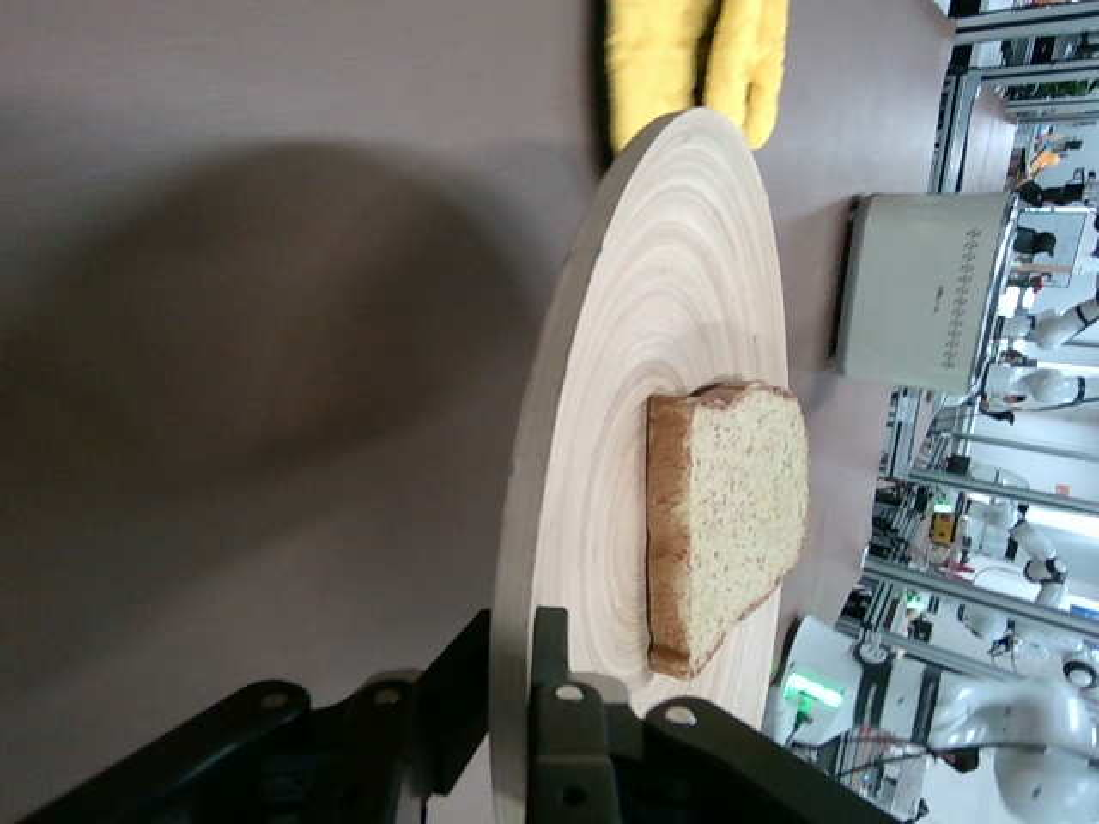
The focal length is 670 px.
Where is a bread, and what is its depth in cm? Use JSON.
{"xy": [727, 484], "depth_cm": 27.7}
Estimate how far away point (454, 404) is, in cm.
30.0
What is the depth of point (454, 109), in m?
0.268
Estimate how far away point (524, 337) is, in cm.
33.4
